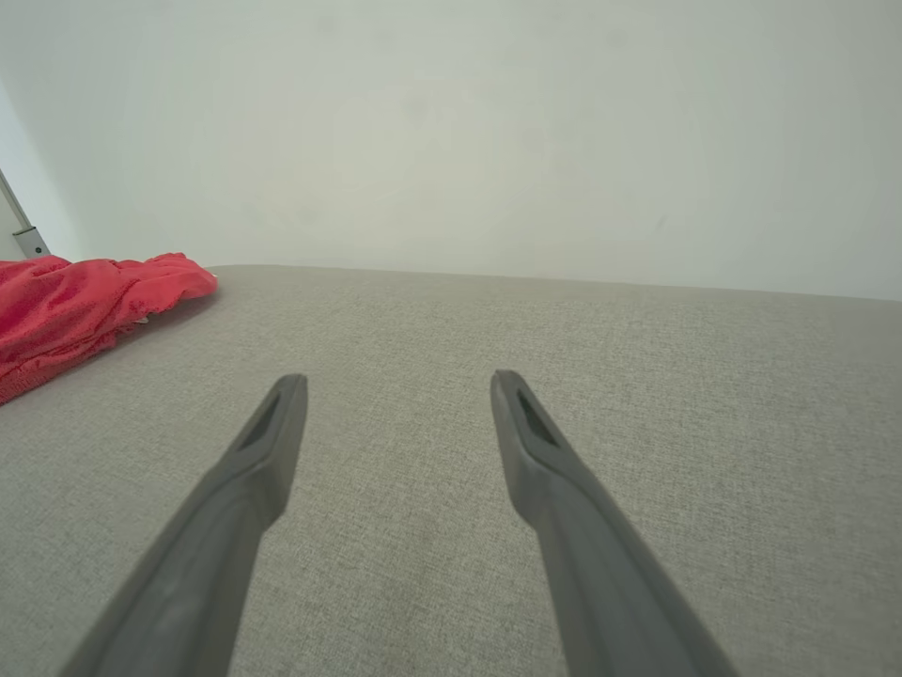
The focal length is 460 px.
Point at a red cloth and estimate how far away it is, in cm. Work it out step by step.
Location: (27, 316)
Edge pixels: (7, 262), (61, 371)
Span in pixels = √((61 − 7)² + (371 − 262)²) = 122 px
Real span ≈ 9.7 cm
Depth = focal length × real span ÷ span in pixels = 460 × 9.7 ÷ 122 = 36.6 cm
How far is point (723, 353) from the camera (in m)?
0.264
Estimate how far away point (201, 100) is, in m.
0.677
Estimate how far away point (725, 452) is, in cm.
20.3
